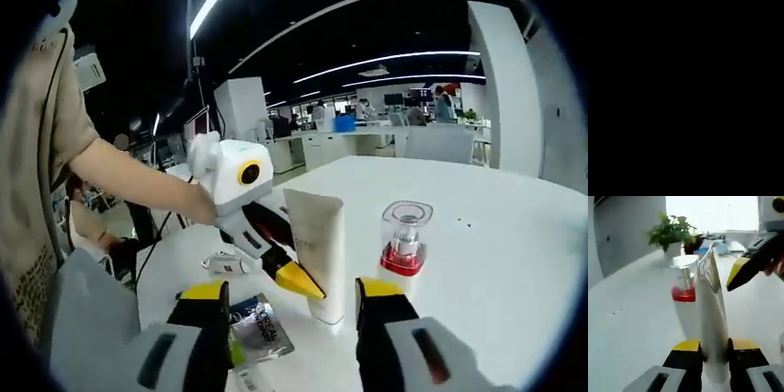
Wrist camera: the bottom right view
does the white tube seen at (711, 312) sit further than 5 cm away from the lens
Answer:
yes
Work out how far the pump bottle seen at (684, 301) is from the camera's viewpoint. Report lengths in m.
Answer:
0.147
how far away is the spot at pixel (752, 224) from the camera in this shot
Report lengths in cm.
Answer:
166.6
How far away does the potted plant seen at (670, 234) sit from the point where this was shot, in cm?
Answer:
74.2
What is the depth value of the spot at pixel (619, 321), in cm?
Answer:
32.5
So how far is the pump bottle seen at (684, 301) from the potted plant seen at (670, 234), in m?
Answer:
0.734
